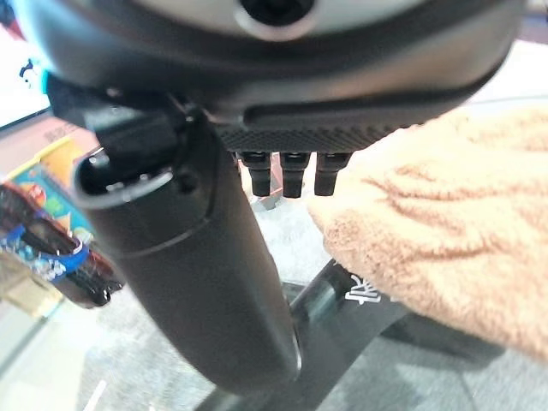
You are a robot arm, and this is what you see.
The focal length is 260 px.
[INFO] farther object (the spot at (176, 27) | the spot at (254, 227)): the spot at (254, 227)
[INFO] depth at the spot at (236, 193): 7 cm
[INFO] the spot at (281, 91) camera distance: 5 cm
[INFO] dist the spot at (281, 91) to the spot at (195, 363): 8 cm
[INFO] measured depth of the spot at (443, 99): 5 cm
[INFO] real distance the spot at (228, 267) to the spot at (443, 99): 6 cm
